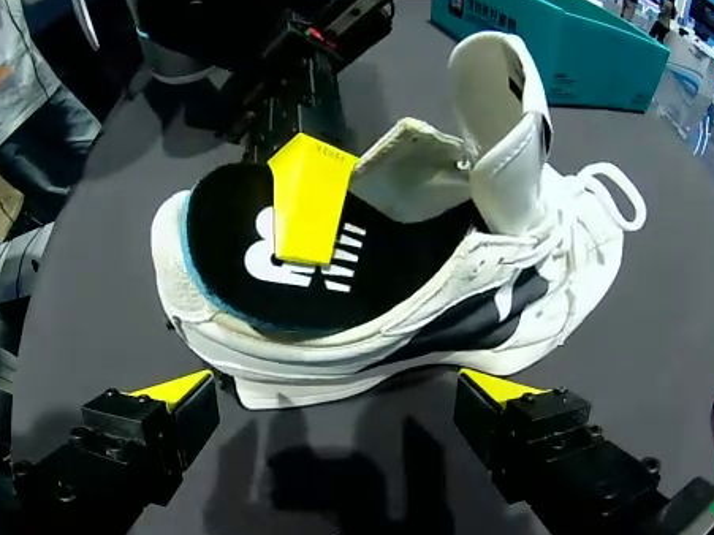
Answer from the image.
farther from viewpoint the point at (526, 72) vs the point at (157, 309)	The point at (157, 309)
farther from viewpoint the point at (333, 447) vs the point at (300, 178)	The point at (333, 447)
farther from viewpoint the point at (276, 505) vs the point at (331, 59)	The point at (276, 505)
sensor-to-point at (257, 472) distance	16 centimetres
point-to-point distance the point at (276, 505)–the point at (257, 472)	2 centimetres
